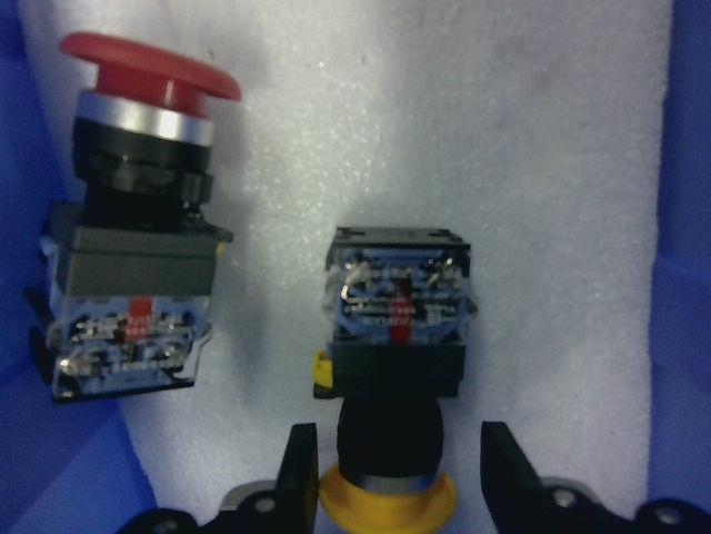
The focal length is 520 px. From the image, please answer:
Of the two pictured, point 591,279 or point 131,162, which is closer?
point 131,162

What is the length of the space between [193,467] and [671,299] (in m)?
0.15

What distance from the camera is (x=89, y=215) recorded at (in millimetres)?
111

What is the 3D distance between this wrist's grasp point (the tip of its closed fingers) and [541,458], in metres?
0.05

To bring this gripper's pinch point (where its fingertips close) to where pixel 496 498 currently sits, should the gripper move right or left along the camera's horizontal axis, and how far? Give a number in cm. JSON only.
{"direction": "right", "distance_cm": 2.5}

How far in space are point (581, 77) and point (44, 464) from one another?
0.17 m

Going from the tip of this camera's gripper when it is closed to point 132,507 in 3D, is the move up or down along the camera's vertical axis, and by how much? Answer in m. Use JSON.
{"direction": "down", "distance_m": 0.018}

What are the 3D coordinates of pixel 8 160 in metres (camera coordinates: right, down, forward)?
(-0.086, -0.027, 0.126)

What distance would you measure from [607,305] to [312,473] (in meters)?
0.10

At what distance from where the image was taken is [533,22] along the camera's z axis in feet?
0.43

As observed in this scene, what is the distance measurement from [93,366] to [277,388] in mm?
56

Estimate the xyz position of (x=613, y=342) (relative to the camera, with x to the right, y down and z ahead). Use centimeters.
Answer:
(7.7, 2.2, 15.5)

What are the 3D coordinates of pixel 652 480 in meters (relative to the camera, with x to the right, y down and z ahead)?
(0.095, 0.068, 0.165)

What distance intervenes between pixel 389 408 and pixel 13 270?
9.8 centimetres

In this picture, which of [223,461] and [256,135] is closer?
[256,135]

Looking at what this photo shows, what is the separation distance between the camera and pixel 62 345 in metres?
0.11

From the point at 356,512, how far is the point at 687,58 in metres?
0.14

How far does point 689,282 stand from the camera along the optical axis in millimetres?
136

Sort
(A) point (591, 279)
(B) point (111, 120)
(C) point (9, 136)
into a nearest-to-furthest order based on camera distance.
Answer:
(B) point (111, 120) < (C) point (9, 136) < (A) point (591, 279)

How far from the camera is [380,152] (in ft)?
0.46

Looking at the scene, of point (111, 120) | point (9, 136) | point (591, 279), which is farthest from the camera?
point (591, 279)

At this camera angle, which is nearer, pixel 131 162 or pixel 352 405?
pixel 131 162

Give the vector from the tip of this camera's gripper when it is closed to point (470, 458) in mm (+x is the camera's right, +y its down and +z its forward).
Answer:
(23, 3, 3)

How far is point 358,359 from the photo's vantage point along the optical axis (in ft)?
0.41

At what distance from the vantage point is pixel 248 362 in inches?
6.02

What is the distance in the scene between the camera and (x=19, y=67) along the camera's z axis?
0.13 m

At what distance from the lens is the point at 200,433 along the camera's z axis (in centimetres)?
15.8
